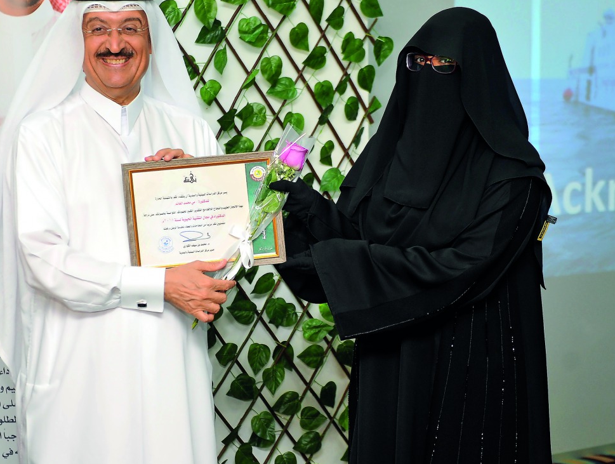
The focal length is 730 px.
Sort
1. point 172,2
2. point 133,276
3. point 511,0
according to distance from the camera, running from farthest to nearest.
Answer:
point 511,0, point 172,2, point 133,276

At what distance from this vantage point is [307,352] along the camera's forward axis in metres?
2.40

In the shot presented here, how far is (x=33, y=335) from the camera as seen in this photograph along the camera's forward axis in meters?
1.64

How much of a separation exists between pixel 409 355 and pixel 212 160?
2.05ft

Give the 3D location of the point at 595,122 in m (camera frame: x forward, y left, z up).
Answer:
(3.21, -1.26, 0.48)

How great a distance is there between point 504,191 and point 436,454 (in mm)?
606

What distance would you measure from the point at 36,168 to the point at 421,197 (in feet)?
2.83

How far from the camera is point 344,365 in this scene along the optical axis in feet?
8.28

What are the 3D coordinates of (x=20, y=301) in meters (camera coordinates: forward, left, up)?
(1.68, 0.67, -0.16)

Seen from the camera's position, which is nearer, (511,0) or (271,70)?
(271,70)

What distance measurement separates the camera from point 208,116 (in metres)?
2.23

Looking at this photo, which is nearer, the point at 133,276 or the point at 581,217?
the point at 133,276

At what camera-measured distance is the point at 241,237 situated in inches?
62.8

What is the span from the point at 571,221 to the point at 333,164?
133cm

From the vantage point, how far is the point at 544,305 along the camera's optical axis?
128 inches

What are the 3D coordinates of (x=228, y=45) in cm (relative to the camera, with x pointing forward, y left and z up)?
(222, 24, 57)

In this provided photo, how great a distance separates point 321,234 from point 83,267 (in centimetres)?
59

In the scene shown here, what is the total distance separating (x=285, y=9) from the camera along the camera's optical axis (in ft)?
7.40

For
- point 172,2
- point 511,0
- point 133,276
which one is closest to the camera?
point 133,276

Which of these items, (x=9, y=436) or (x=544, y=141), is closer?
(x=9, y=436)

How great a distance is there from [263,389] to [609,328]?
1769 mm

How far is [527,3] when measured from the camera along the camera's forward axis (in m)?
3.03

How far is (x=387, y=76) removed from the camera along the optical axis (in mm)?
2684
